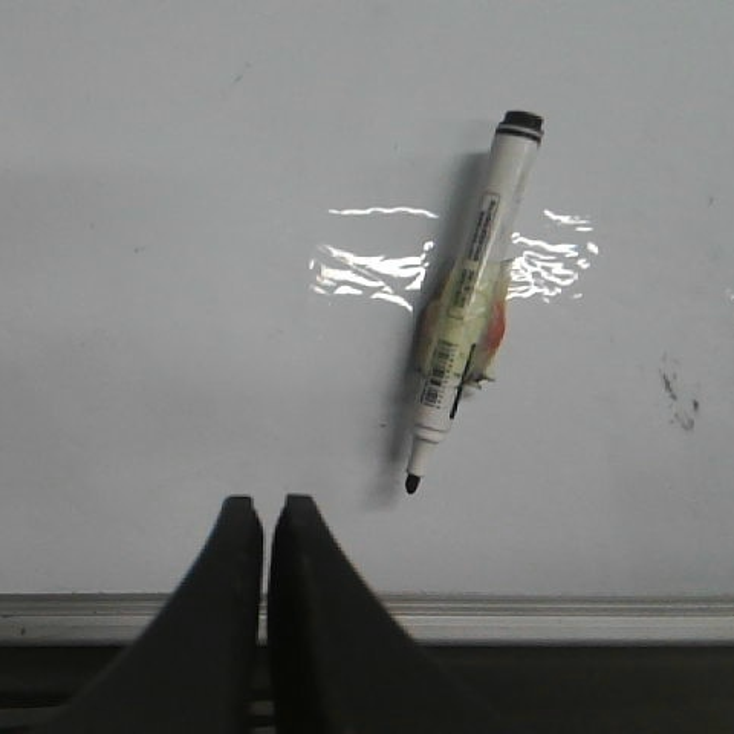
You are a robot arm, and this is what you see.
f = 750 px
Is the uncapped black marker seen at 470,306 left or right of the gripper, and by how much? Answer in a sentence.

The side-to-side move that centers the gripper on the uncapped black marker seen at 470,306 is 2.7 in right.

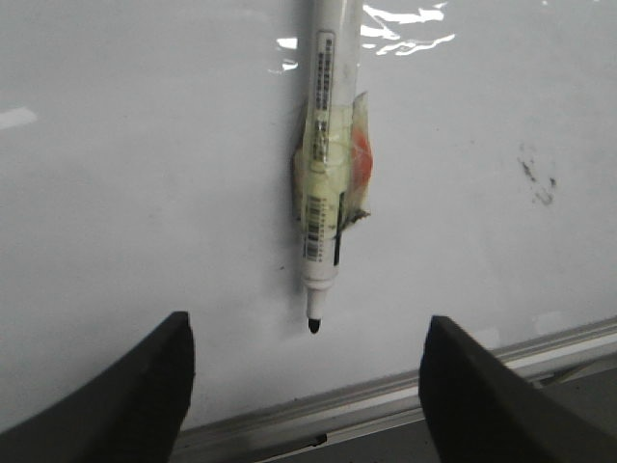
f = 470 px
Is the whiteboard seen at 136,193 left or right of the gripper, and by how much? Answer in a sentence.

The side-to-side move that centers the gripper on the whiteboard seen at 136,193 is 2.4 in left.

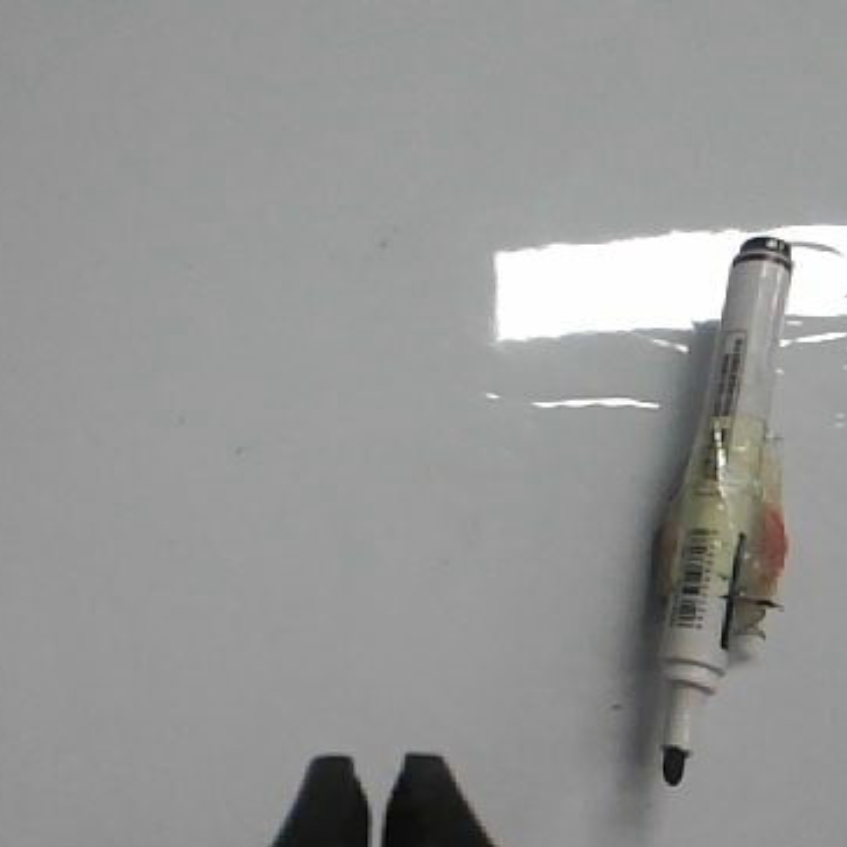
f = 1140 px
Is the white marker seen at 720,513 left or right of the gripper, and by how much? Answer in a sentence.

The side-to-side move that centers the gripper on the white marker seen at 720,513 is 3.2 in right.

